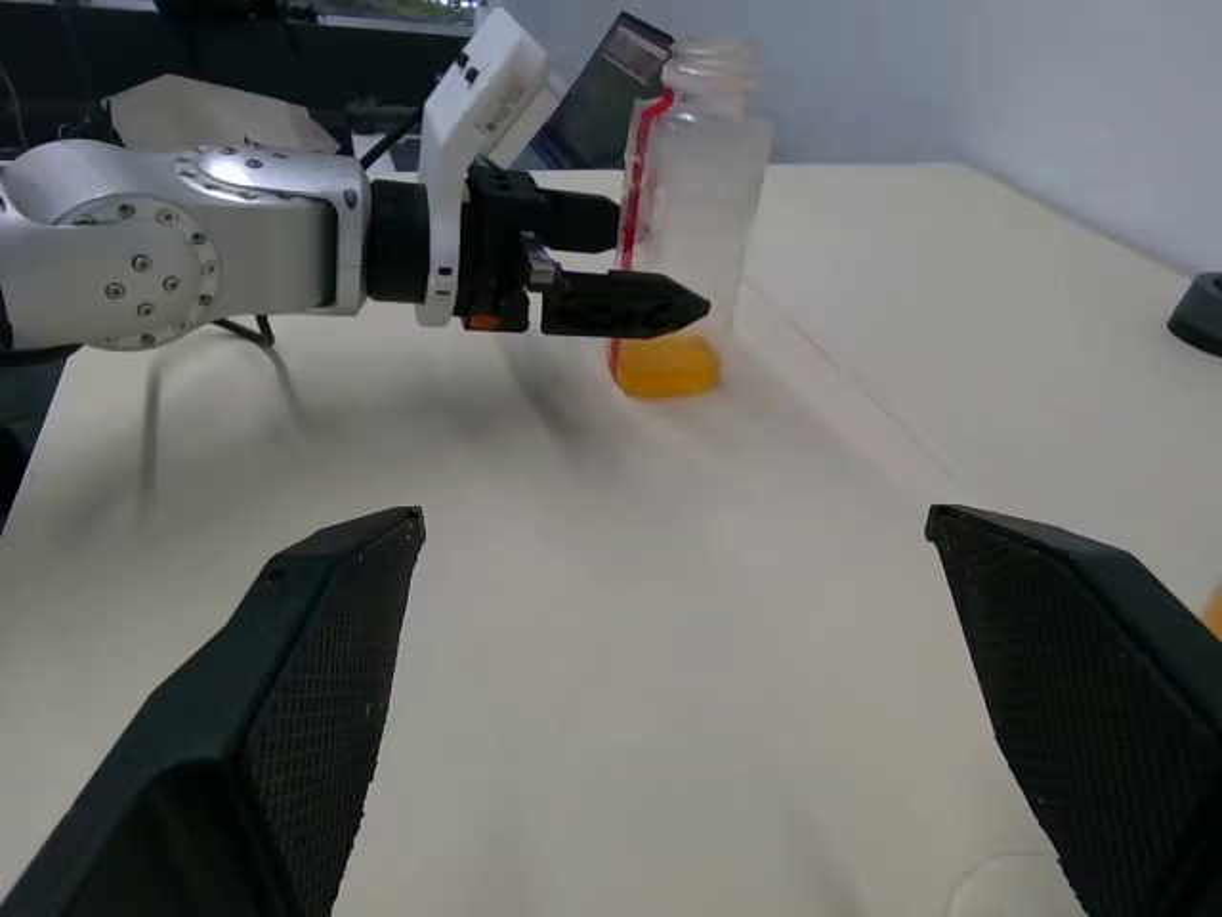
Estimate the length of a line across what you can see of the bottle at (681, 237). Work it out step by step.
Physical size ≈ 16.2 cm
Edge pixels: (652, 397), (718, 42)
Size in pixels = sqrt((718 - 652)^2 + (397 - 42)^2) = 361 px
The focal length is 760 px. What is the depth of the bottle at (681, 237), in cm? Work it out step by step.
Depth = focal length * physical size / size in pixels = 760 * 16.2 / 361 = 34.1 cm
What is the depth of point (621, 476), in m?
0.328
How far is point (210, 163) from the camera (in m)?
0.270
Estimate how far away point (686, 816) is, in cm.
21.2
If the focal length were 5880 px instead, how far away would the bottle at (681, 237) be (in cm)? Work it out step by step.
Depth = focal length * physical size / size in pixels = 5880 * 16.2 / 361 = 263.9 cm
